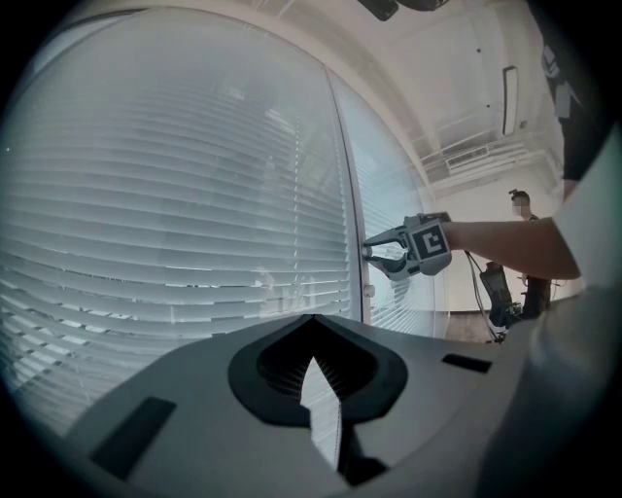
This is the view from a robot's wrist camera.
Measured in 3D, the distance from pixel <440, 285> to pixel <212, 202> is 1.459 m.
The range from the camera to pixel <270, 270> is 0.221 m.
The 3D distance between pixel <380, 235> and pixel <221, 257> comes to 0.309 m.
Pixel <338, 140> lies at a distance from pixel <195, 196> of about 0.439 m.
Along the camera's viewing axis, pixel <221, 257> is 0.179 m out.
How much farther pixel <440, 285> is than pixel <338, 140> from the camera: 0.536 m.
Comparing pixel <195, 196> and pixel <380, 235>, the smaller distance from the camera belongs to pixel <195, 196>.
